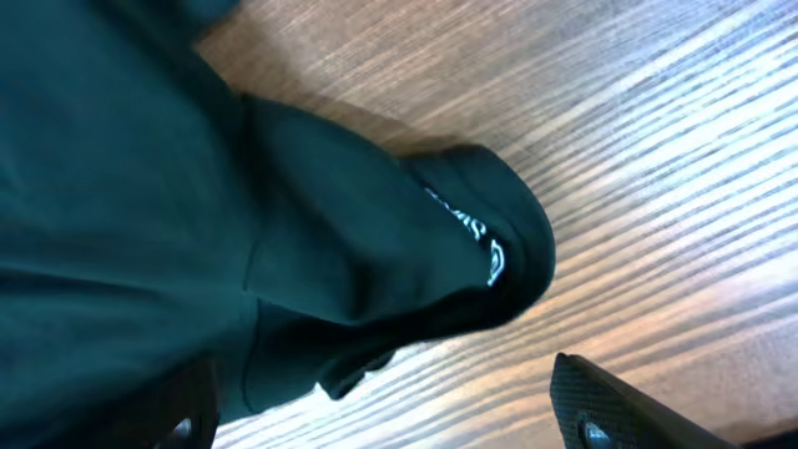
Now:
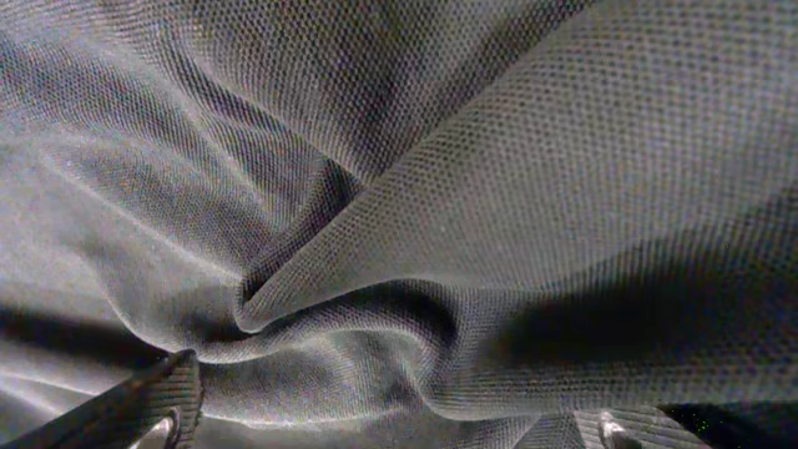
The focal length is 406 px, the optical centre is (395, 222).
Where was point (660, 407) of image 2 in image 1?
on the gripper
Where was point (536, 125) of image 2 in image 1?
out of view
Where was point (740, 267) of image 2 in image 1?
out of view
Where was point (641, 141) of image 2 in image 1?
out of view
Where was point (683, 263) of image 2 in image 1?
out of view
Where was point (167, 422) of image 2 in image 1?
on the gripper
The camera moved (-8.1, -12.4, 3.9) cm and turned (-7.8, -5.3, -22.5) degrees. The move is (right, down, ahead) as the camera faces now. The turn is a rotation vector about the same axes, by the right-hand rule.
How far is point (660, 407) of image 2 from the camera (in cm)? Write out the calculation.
Match in image 1: it moves with the camera, so can't triangulate
Estimated depth ≈ 6.8 cm
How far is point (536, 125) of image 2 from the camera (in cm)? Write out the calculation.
Match in image 1: out of view, so can't triangulate
Estimated depth ≈ 6.4 cm
